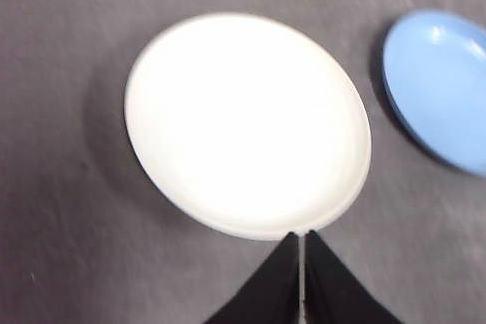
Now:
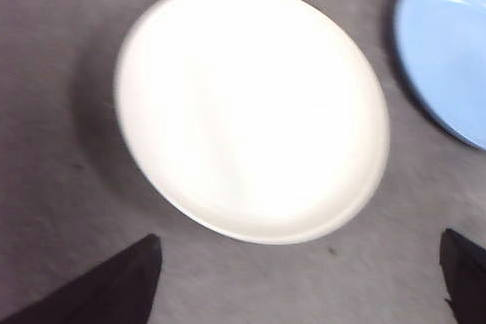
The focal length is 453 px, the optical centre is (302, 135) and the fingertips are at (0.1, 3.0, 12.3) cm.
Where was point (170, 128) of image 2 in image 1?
[171, 136]
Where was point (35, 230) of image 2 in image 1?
[39, 220]
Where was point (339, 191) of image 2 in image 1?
[323, 197]
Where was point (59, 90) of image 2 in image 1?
[73, 98]
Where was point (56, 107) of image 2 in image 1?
[69, 113]
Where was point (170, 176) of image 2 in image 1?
[168, 175]
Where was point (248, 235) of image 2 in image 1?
[234, 228]
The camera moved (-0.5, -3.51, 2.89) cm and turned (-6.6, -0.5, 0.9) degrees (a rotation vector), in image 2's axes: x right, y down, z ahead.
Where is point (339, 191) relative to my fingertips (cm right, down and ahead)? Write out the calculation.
Match in image 1: (323, 197)
Lens distortion: small
With the camera's turn undone = (323, 197) rotated by (6.6, 0.5, -0.9) degrees = (327, 144)
Shift in y = 144 - 191 = -47 px
Pixels from centre = 144 - 135 = 9 px
Depth = (focal length * move down - pixels from centre * move ahead) / shift = (453 * (-3.51) - 9 * 2.89) / (-47) = (-1590.03 - 26.01) / (-47) = -1616.04 / (-47) = 34.4 cm
Right of the camera = (x - centre x) * depth / focal length = (339 - 302) * 34.4 / 453 = 2.8 cm
Down from the camera = (y - centre y) * depth / focal length = (191 - 135) * 34.4 / 453 = 4.3 cm
From the fingertips = (right, down, depth) - fingertips = (2.8, 4.3, 34.4) - (0.1, 3.0, 12.3) = (2.7, 1.3, 22.1) cm
Would the fingertips close on that exact spot? no
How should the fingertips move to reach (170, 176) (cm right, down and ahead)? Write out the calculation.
Match in image 1: (168, 175)
Lens distortion: small
With the camera's turn undone = (168, 175) rotated by (6.6, 0.5, -0.9) degrees = (173, 125)
Shift in y = 125 - 176 = -51 px
Pixels from centre = 125 - 135 = -10 px
Depth = (focal length * move down - pixels from centre * move ahead) / shift = (453 * (-3.51) - (-10) * 2.89) / (-51) = (-1590.03 - (-28.9)) / (-51) = -1561.13 / (-51) = 30.6 cm
Right of the camera = (x - centre x) * depth / focal length = (170 - 302) * 30.6 / 453 = -8.9 cm
Down from the camera = (y - centre y) * depth / focal length = (176 - 135) * 30.6 / 453 = 2.8 cm
From the fingertips = (right, down, depth) - fingertips = (-8.9, 2.8, 30.6) - (0.1, 3.0, 12.3) = (-9.0, -0.2, 18.3) cm
Would the fingertips close on that exact spot? no
